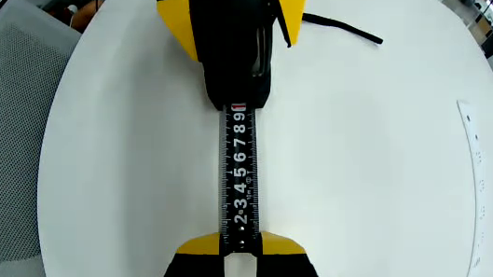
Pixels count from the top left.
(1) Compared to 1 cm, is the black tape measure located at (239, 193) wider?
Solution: yep
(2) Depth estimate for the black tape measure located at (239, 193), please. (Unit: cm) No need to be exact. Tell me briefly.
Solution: About 12 cm from the camera.
